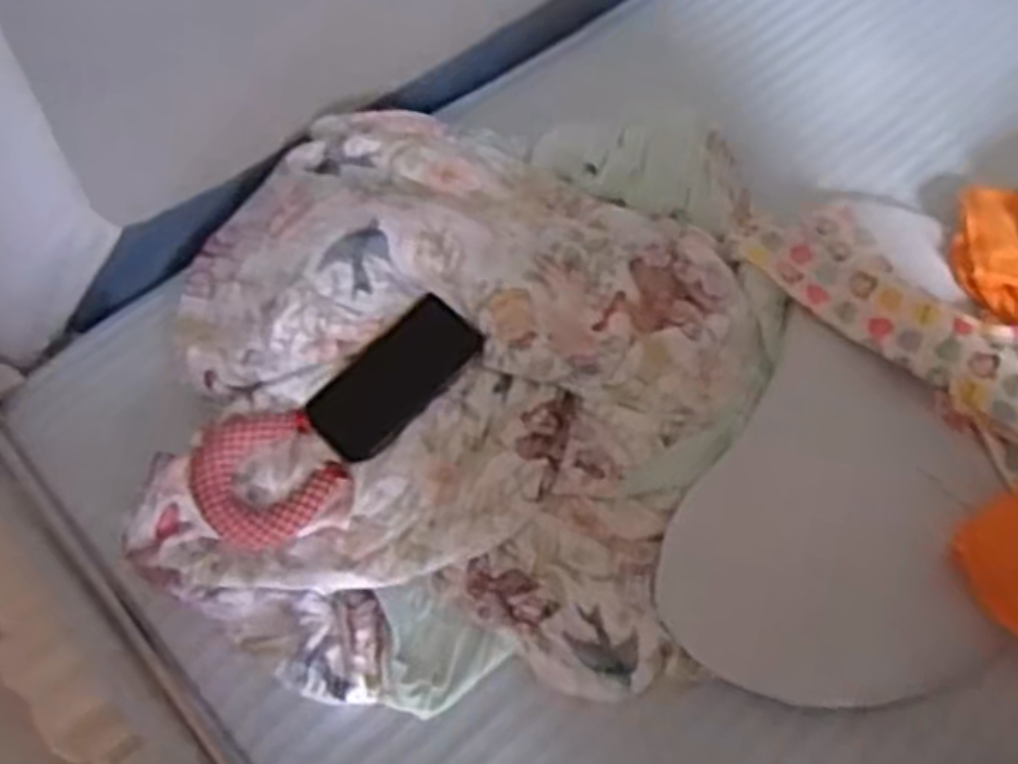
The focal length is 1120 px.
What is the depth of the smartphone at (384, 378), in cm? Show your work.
Edges: (326, 443), (462, 316)
True size across the view ≈ 16.4 cm
Size in pixels = sqrt((462 - 326)^2 + (443 - 316)^2) = 186 px
Distance from the camera = focal length * true size / size in pixels = 1120 * 16.4 / 186 = 98.8 cm
